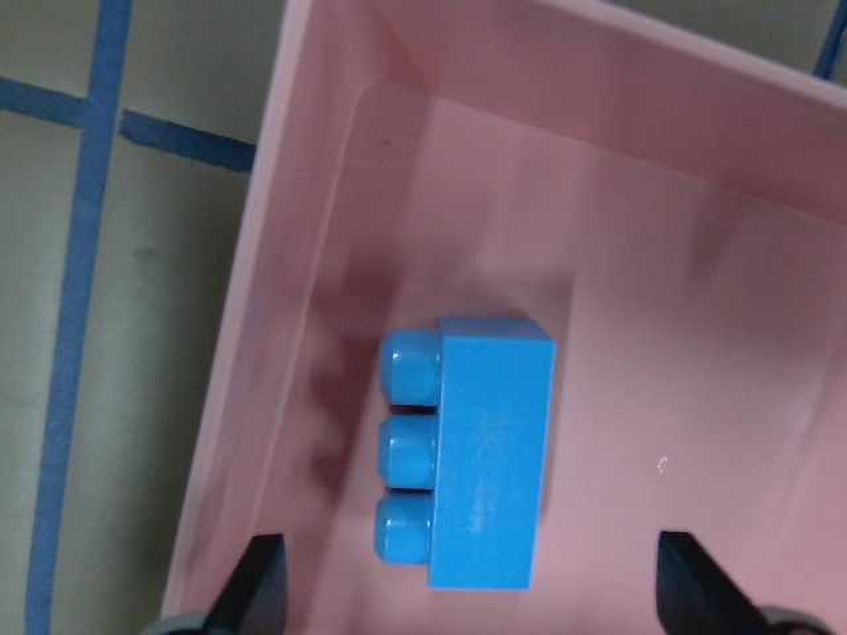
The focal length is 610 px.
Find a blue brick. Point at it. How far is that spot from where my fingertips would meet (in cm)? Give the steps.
Where the fingertips would meet: at (474, 540), depth: about 16.0 cm
Blue brick: at (463, 466), depth: about 21.4 cm
Forward = object depth - fingertip depth = 21.4 - 16.0 = 5.4 cm
Right of the fingertips: about 0.0 cm
Down from the fingertips: about -0.7 cm
Straight-line distance = sqrt(forward^2 + right^2 + down^2) = sqrt(5.4^2 + 0.0^2 + (-0.7)^2) = 5.4 cm
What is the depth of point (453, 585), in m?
0.219
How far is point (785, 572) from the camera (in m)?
0.277
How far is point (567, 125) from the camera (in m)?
0.207
